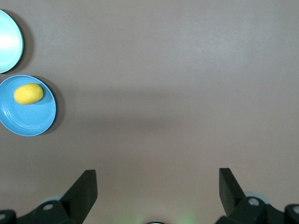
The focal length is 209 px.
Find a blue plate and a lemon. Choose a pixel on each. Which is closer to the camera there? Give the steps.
Blue plate: pixel (31, 119), depth ≈ 67.8 cm
Lemon: pixel (29, 94), depth ≈ 61.2 cm
Compare the depths: 61.2 < 67.8
Closer to the camera: lemon
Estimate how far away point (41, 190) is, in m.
0.73
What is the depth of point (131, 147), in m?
0.68
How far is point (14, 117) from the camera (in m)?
0.68
